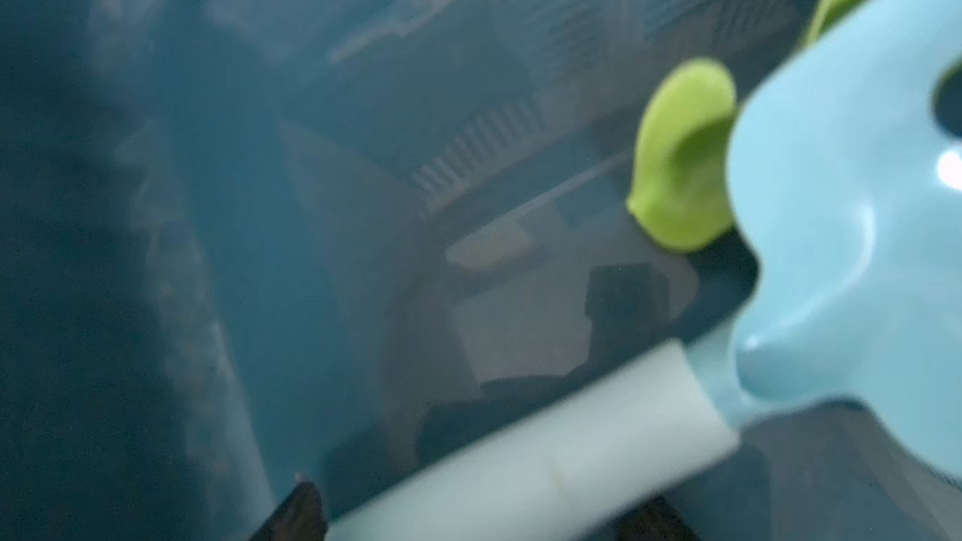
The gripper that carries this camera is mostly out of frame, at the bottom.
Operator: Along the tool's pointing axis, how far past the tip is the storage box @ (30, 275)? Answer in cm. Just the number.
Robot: 4.0
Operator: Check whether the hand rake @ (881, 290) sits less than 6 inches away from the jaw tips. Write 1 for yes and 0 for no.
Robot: 1
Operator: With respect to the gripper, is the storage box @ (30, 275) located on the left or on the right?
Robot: left
